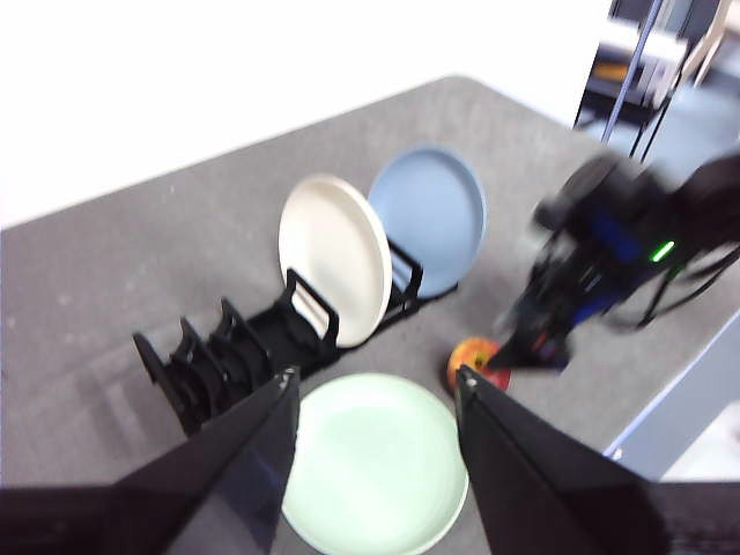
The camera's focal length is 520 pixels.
Question: How should the jaws travel relative to themselves to get to the green plate at column 376, row 463 in cm?
Answer: left by 0.3, down by 30.1, forward by 33.1

